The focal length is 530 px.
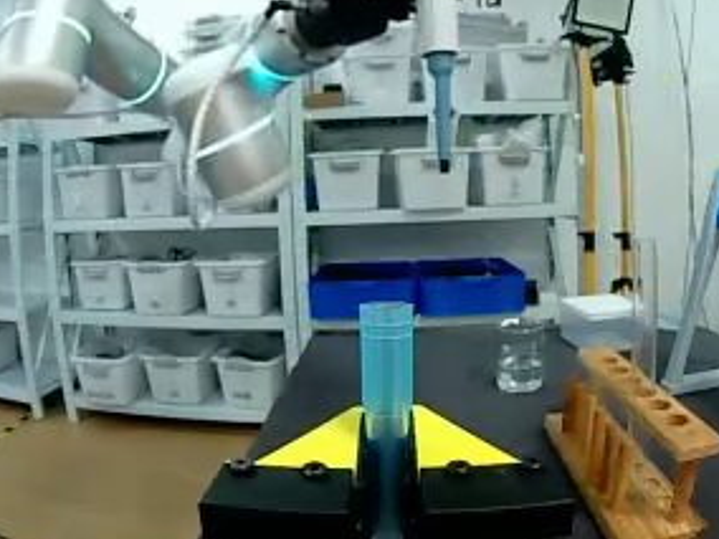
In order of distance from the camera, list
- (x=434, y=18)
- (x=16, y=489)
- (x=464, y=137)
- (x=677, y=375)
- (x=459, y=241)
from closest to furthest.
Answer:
(x=434, y=18) → (x=677, y=375) → (x=16, y=489) → (x=464, y=137) → (x=459, y=241)

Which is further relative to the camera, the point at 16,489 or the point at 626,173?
the point at 626,173

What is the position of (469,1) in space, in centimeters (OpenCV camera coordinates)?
(55.4, -136.3, 243.9)

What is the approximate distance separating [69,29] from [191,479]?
1.727 m

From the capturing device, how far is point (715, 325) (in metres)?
2.553

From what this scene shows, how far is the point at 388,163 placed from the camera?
2171 millimetres

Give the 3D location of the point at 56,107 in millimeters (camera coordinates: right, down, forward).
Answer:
(-382, -192, 569)

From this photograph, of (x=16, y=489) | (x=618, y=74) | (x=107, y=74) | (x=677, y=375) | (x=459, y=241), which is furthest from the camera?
(x=459, y=241)

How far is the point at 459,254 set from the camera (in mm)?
2616

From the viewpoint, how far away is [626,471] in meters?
0.319

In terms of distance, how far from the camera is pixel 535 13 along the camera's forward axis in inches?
95.33

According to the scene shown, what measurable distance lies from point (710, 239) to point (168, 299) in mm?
2079

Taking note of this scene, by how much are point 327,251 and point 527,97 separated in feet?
4.005

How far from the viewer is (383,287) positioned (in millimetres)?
2070

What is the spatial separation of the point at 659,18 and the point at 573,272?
1.509 metres

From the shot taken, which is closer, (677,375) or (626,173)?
(677,375)

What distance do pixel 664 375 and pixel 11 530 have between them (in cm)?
188.5

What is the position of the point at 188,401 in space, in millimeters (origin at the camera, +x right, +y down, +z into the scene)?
(-769, 600, 2277)

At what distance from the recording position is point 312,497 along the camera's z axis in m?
0.106

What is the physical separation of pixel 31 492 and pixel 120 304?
97.3 cm

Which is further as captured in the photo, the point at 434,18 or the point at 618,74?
the point at 618,74

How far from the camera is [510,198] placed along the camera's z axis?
2.043m

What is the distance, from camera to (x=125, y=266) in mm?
2224
